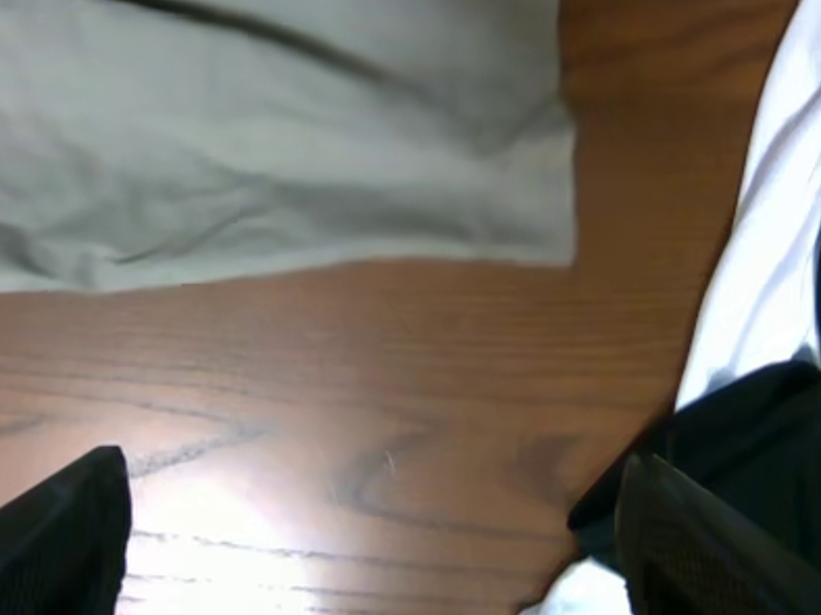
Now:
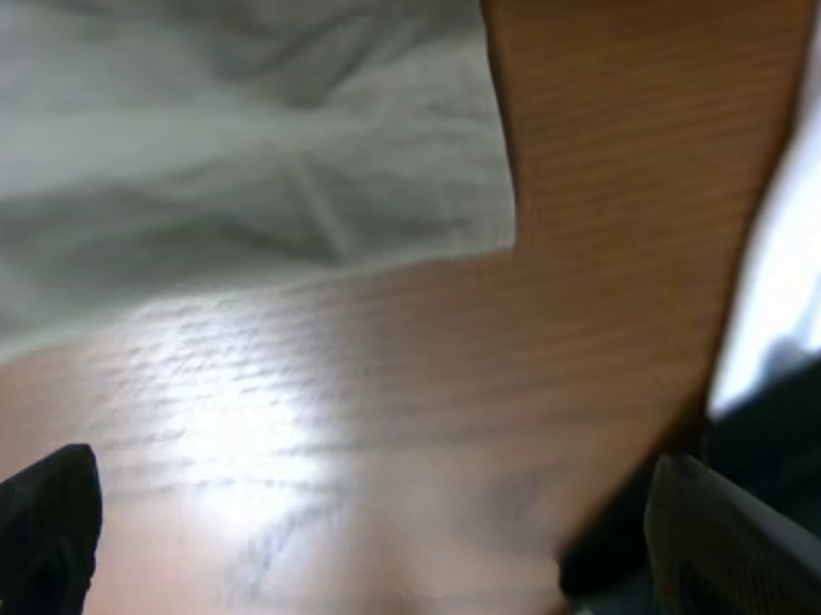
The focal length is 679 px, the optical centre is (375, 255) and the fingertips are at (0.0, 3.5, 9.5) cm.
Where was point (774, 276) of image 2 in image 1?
[715, 324]
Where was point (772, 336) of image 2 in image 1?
[714, 363]
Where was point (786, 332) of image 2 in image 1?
[722, 362]
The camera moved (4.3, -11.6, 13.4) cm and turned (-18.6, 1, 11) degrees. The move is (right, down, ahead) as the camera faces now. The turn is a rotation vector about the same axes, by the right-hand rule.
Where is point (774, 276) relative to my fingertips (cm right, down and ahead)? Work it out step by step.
Match in image 1: (715, 324)
Lens distortion: small
Corrected for the turn = (715, 324) rotated by (18.6, -1, -11) degrees = (698, 34)
Shift in y = 34 - 276 = -242 px
Pixels from centre = 34 - 255 = -221 px
Depth = (focal length · move down - pixels from centre · move ahead) / shift = (679 · (-11.6) - (-221) · 13.4) / (-242) = (-7876.4 - (-2961.4)) / (-242) = -4915 / (-242) = 20.3 cm
Right of the camera = (x - centre x) · depth / focal length = (774 - 375) · 20.3 / 679 = 11.9 cm
Down from the camera = (y - centre y) · depth / focal length = (276 - 255) · 20.3 / 679 = 0.6 cm
Offset = (right, down, depth) - fingertips = (11.9, 0.6, 20.3) - (0.0, 3.5, 9.5) = (11.9, -2.9, 10.8) cm
Would closing now pinch that exact spot? no
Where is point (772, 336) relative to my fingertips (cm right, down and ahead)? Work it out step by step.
Match in image 1: (714, 363)
Lens distortion: small
Corrected for the turn = (714, 363) rotated by (18.6, -1, -11) degrees = (698, 75)
Shift in y = 75 - 336 = -261 px
Pixels from centre = 75 - 255 = -180 px
Depth = (focal length · move down - pixels from centre · move ahead) / shift = (679 · (-11.6) - (-180) · 13.4) / (-261) = (-7876.4 - (-2412)) / (-261) = -5464.4 / (-261) = 20.9 cm
Right of the camera = (x - centre x) · depth / focal length = (772 - 375) · 20.9 / 679 = 12.2 cm
Down from the camera = (y - centre y) · depth / focal length = (336 - 255) · 20.9 / 679 = 2.5 cm
Offset = (right, down, depth) - fingertips = (12.2, 2.5, 20.9) - (0.0, 3.5, 9.5) = (12.2, -1.0, 11.4) cm
Would closing now pinch that exact spot? no
